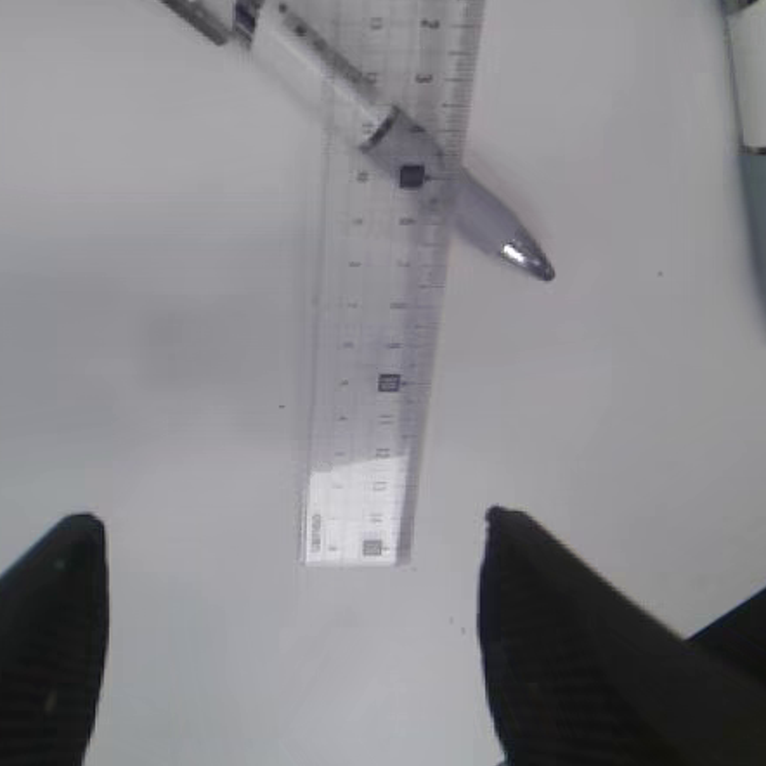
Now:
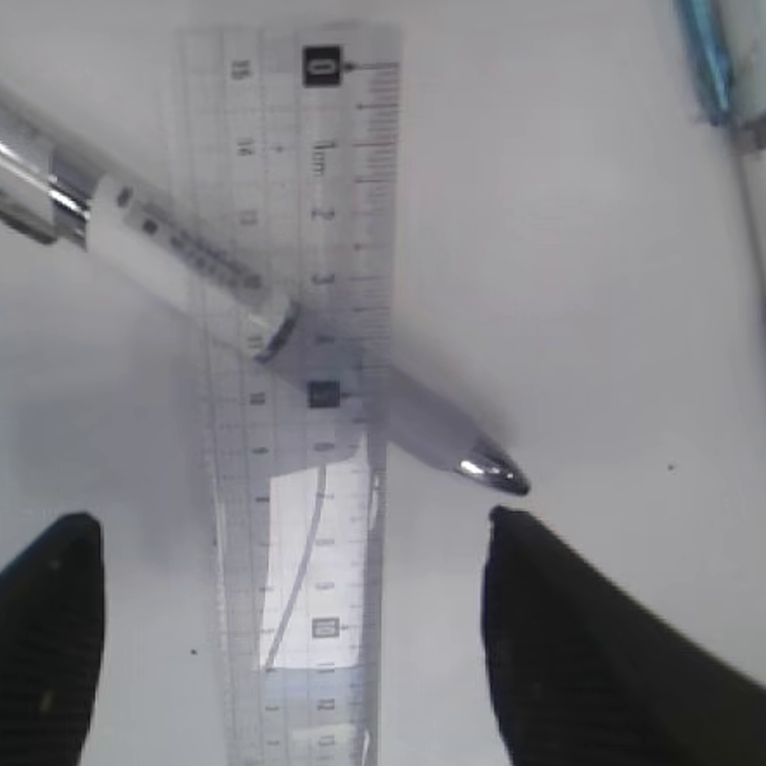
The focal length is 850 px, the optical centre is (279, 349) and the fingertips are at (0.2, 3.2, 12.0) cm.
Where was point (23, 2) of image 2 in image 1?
out of view
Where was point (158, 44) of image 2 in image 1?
out of view
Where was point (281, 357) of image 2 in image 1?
[383, 143]
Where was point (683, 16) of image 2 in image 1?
out of view
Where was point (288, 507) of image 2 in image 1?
[373, 272]
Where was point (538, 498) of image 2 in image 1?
[558, 287]
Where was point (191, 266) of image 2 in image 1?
[326, 63]
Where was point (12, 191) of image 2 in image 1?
out of view
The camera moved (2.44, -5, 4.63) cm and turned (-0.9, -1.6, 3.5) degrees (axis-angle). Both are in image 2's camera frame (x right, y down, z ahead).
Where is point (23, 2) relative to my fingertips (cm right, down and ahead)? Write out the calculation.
Same point in image 1: out of view, so can't triangulate
Depth by eye ~ 11.9 cm
Right of the camera = (x - centre x) * depth / focal length = (23 - 279) * 11.9 / 850 = -3.6 cm
Down from the camera = (y - centre y) * depth / focal length = (2 - 349) * 11.9 / 850 = -4.9 cm
From the fingertips = (right, down, depth) - fingertips = (-3.6, -4.9, 11.9) - (0.2, 3.2, 12.0) = (-3.8, -8.1, -0.1) cm
Is that point where the fingertips would close? no
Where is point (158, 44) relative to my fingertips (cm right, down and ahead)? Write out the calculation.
Same point in image 1: out of view, so can't triangulate
Depth by eye ~ 12.2 cm
Right of the camera = (x - centre x) * depth / focal length = (158 - 279) * 12.2 / 850 = -1.7 cm
Down from the camera = (y - centre y) * depth / focal length = (44 - 349) * 12.2 / 850 = -4.4 cm
From the fingertips = (right, down, depth) - fingertips = (-1.7, -4.4, 12.2) - (0.2, 3.2, 12.0) = (-1.9, -7.6, 0.2) cm
Is that point where the fingertips would close? no
